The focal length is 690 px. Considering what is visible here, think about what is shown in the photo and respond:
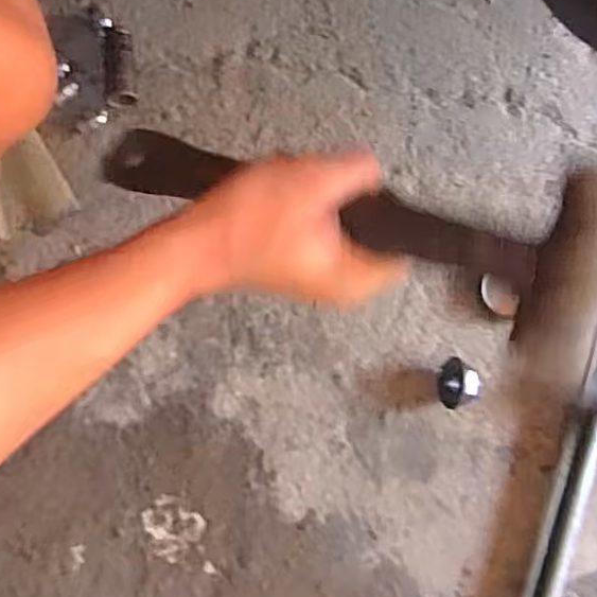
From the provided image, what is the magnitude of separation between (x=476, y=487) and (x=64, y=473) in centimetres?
32.7

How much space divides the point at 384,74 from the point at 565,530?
16.82 inches

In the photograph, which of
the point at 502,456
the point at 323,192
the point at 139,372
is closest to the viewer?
the point at 323,192

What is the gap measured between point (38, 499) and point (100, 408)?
76mm

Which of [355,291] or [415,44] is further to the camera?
[415,44]

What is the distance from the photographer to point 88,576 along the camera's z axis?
59.8 centimetres

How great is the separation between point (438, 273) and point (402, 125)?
0.148 m

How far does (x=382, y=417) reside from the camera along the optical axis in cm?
59.0

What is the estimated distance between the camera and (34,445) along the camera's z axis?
62.2 centimetres

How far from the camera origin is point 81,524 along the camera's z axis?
60.7 centimetres

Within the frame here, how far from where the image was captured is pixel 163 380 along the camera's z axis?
0.622 meters

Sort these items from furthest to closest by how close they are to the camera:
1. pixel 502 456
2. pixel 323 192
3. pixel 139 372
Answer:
pixel 139 372 > pixel 502 456 > pixel 323 192

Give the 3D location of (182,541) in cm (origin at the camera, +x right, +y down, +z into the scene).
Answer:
(-8.2, 17.9, 59.3)

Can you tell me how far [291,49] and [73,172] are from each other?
23.4cm

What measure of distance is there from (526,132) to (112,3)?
0.443m

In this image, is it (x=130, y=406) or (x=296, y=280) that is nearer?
(x=296, y=280)

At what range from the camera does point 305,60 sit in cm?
66.4

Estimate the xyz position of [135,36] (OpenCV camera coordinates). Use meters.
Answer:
(-0.163, -0.266, 0.692)

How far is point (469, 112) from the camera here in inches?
24.66

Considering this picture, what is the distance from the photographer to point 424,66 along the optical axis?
25.42 inches

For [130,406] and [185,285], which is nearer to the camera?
[185,285]

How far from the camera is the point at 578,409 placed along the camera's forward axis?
544 millimetres

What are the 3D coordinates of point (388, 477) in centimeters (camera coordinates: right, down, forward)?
(7.6, 13.9, 58.0)
